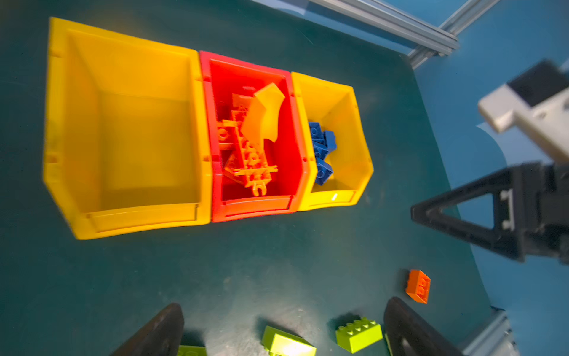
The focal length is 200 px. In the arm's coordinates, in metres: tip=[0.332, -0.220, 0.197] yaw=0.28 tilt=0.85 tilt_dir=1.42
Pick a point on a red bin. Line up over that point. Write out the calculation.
Red bin: at (232, 77)
Going straight down, the gripper lands at: (216, 274)
Gap right in the picture ≈ -0.011 m (measured in the arm's xy plane; from this camera angle, the point appears right of the landing spot)
Gap up in the picture ≈ 0.220 m
Picture right, in the arm's axes = (cos(yaw), sin(yaw)) = (cos(0.28), sin(0.28)) = (0.961, 0.276)
Picture up, in the arm's axes = (-sin(yaw), cos(yaw)) = (-0.276, 0.961)
Move = gap right × picture right + gap up × picture up = -0.011 × (0.961, 0.276) + 0.220 × (-0.276, 0.961) = (-0.071, 0.208) m
Target = tip + move = (0.332, -0.220) + (-0.071, 0.208) = (0.261, -0.012) m
Distance to move = √((-0.071)² + 0.208²) = 0.220 m
Lined up before moving (within 0.02 m)? 0.220 ≥ 0.02, so no
